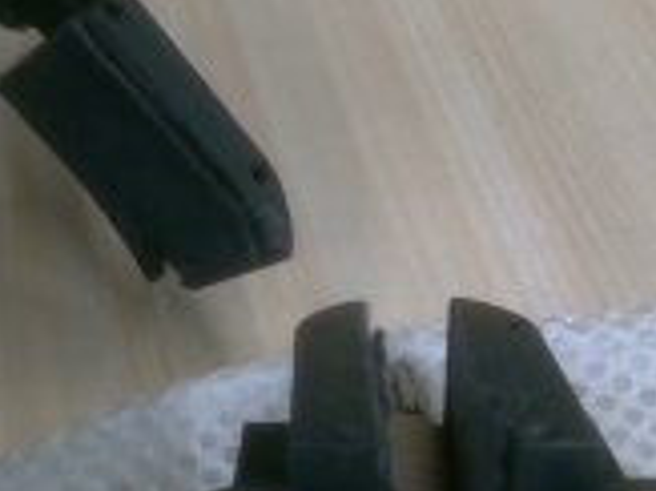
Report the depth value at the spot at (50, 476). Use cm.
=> Approx. 12.4 centimetres
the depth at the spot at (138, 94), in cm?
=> Approx. 10.4 centimetres
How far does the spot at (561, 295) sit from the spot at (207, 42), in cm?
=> Approx. 8.0 centimetres
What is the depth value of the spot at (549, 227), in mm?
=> Approx. 143 millimetres
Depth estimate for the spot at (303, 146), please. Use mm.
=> Approx. 154 millimetres
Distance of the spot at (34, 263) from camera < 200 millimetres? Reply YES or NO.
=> YES
